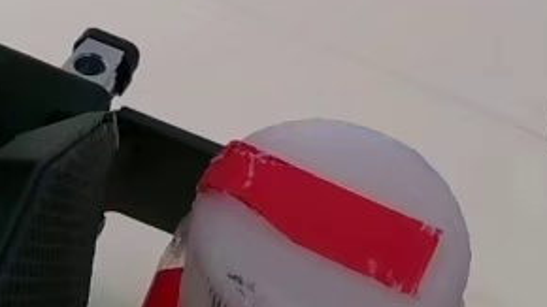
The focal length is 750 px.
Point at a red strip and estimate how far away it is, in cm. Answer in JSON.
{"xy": [319, 247], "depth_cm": 9.7}
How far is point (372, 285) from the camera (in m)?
0.094
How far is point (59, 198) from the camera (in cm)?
7.8
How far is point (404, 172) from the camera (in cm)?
10.7
